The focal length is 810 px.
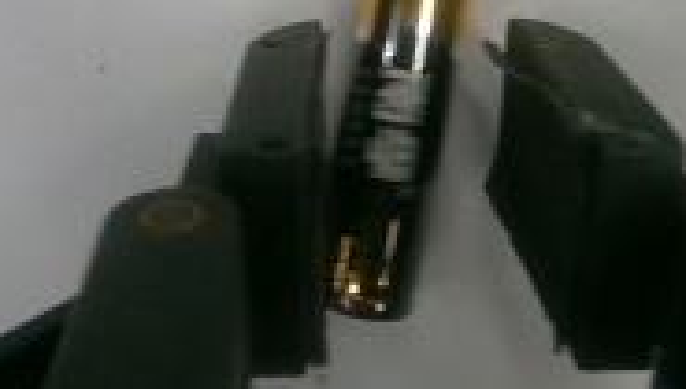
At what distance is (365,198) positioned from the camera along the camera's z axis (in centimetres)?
9.4

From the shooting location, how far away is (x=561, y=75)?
81 mm

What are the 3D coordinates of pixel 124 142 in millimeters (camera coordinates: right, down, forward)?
(-30, -7, 113)

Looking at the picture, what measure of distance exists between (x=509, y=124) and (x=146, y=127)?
5.1 cm

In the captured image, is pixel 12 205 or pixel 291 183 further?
pixel 12 205

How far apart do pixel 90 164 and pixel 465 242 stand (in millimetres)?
54

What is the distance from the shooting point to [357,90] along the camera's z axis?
93mm

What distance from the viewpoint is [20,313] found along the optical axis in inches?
4.60

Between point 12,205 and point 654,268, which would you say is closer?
point 654,268

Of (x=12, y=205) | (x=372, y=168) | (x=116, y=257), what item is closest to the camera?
(x=116, y=257)

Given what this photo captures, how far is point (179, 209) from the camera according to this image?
0.238 ft

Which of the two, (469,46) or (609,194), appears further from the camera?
(469,46)

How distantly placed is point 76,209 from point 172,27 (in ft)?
0.095

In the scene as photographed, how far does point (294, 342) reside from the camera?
3.11 inches

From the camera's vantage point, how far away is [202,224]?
7.1 centimetres

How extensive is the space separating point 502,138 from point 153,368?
2.03 inches

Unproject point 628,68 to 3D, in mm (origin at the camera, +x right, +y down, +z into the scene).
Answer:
(40, -18, 111)

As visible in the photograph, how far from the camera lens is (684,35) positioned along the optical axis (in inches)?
4.34

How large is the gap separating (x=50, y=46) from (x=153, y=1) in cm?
1.6

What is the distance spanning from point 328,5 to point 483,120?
0.027 m

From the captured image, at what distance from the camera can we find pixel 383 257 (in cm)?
9.6

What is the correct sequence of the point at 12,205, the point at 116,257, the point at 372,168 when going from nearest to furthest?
the point at 116,257 < the point at 372,168 < the point at 12,205

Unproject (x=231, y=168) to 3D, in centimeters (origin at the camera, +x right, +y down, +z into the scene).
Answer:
(-1.0, -0.2, 7.3)
